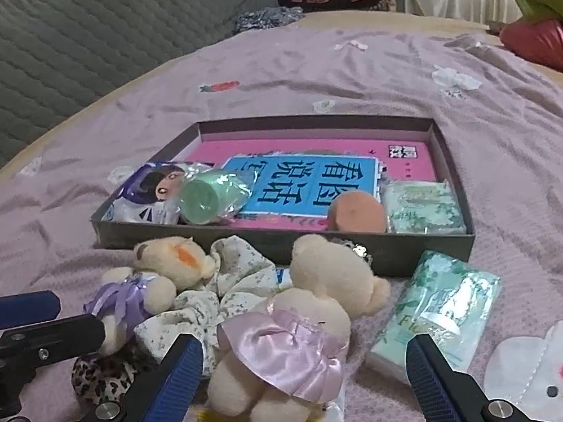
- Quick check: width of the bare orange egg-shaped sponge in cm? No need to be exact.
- approximately 4 centimeters
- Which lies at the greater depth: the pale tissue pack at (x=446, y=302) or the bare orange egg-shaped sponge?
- the bare orange egg-shaped sponge
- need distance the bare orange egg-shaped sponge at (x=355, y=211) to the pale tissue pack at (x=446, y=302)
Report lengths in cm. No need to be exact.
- approximately 8 centimeters
